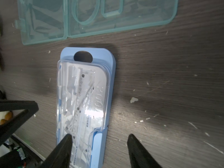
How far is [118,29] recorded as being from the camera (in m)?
0.127

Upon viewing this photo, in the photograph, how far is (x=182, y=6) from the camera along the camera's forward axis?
0.101 m

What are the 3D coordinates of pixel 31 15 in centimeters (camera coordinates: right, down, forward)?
(-18.4, -14.6, 19.8)

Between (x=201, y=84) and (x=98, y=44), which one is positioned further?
(x=98, y=44)

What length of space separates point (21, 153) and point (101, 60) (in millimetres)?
415

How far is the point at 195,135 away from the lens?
0.364 feet

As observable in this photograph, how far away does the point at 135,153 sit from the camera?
0.244 ft

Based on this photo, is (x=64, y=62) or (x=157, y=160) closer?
(x=157, y=160)

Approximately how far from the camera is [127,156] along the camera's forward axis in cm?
14.8

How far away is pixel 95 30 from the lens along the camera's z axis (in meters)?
0.141

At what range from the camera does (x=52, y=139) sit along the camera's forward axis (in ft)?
0.759

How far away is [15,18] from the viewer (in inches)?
9.16

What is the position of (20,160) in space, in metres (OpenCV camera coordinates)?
(-0.299, 0.232, 0.275)

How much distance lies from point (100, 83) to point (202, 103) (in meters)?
0.112

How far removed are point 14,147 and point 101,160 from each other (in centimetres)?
39.6

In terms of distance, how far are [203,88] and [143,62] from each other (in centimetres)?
6.2

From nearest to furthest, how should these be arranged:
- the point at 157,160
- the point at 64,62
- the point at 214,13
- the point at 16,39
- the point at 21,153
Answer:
the point at 214,13
the point at 157,160
the point at 64,62
the point at 16,39
the point at 21,153
